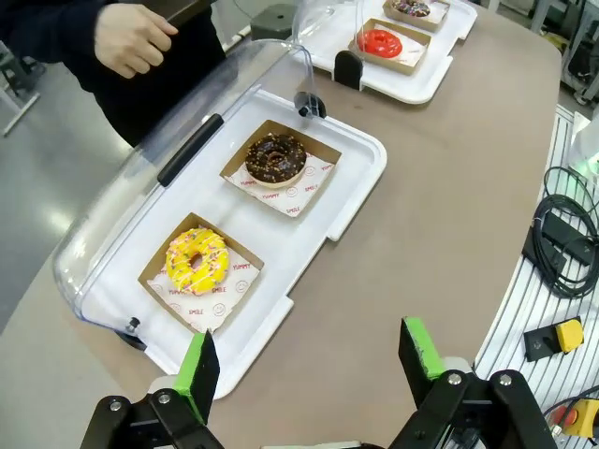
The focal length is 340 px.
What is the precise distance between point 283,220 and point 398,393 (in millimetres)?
291

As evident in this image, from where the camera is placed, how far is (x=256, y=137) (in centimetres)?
53.0

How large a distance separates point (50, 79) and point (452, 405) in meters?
3.539

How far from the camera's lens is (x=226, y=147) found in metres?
0.557

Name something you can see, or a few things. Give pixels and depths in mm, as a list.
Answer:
- yellow donut [197,261]: 466 mm
- chocolate donut [276,157]: 505 mm
- white tray [351,172]: 512 mm

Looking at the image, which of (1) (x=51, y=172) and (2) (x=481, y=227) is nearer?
(2) (x=481, y=227)

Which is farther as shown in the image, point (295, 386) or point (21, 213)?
point (21, 213)

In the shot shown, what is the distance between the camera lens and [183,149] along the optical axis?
317 millimetres

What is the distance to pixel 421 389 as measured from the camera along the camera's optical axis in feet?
0.334

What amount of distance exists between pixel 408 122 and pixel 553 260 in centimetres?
41.8

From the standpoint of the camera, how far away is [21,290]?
1.516 meters

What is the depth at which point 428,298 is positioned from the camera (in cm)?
43.6

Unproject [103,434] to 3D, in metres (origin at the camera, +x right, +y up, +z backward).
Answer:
(-0.055, -0.058, -0.071)

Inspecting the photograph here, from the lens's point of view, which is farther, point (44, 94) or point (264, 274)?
point (44, 94)

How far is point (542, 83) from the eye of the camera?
576 millimetres

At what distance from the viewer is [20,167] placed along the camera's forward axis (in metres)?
1.918

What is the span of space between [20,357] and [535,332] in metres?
0.971

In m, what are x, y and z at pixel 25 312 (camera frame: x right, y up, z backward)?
(-0.515, -0.158, -0.476)
